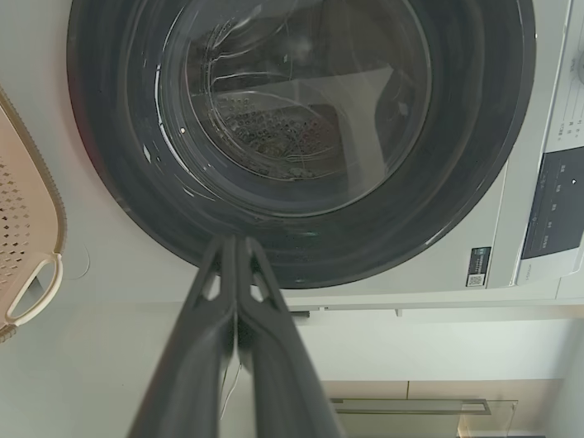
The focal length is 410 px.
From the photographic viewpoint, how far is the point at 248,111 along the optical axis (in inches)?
18.29

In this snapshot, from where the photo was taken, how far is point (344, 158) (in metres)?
0.478

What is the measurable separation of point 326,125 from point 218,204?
0.507ft

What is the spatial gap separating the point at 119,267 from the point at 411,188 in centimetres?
39.0

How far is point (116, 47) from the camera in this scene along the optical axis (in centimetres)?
36.0

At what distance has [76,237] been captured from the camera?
518 millimetres

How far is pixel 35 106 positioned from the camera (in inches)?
16.13

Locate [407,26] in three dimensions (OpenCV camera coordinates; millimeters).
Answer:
(112, -187, 395)

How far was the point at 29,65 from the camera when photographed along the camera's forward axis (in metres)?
0.385

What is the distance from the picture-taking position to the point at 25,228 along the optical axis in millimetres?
443

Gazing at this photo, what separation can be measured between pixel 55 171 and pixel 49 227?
0.225 ft

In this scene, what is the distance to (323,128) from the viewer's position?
1.554 ft

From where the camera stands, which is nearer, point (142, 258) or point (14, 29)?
point (14, 29)

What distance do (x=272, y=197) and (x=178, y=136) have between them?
132mm

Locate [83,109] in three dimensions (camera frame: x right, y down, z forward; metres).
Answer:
(-0.203, -0.106, 0.370)

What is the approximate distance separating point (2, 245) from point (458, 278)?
20.77 inches

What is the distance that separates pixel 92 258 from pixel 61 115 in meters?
0.210

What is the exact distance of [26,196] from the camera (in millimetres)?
441

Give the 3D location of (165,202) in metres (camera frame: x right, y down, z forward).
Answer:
(-0.139, -0.016, 0.437)
